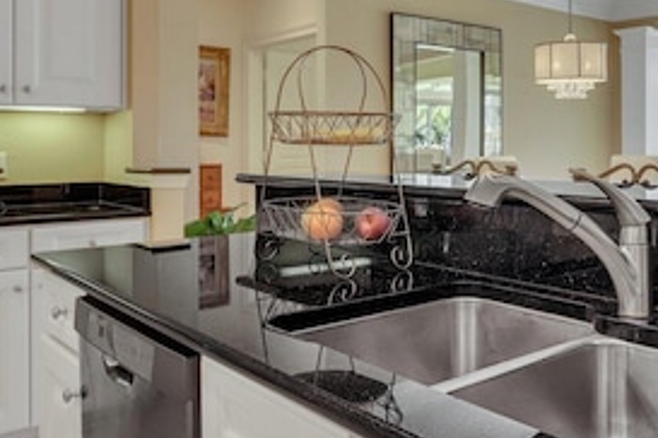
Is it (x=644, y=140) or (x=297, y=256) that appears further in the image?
(x=644, y=140)

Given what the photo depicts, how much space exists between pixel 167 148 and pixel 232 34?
93.7 inches

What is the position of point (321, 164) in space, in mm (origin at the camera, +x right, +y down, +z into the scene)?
(-20, -428, 5672)

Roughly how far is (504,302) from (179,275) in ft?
2.42

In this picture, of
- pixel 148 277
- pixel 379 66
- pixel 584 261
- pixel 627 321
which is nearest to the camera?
pixel 627 321

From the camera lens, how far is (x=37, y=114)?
145 inches

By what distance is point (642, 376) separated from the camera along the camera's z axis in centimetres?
105

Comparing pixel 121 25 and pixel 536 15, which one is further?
pixel 536 15

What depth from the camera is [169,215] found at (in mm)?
3566

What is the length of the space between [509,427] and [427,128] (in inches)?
190

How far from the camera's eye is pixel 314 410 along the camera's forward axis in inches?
37.4

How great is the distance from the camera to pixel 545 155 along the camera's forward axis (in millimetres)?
6291

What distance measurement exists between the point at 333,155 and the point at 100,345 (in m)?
4.29

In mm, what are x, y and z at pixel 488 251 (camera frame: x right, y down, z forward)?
(355, 73, 1568)

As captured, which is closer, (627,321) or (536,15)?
(627,321)

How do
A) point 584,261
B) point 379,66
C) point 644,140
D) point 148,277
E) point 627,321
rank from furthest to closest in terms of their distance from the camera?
point 644,140 > point 379,66 > point 148,277 > point 584,261 > point 627,321

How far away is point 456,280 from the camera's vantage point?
1.55 m

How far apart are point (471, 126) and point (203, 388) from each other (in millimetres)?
4757

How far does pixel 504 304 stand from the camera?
54.0 inches

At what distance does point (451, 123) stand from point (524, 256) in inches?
167

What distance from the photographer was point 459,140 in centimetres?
562

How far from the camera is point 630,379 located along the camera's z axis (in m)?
1.07

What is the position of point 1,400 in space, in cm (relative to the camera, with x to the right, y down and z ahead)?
(-116, 65, 312)
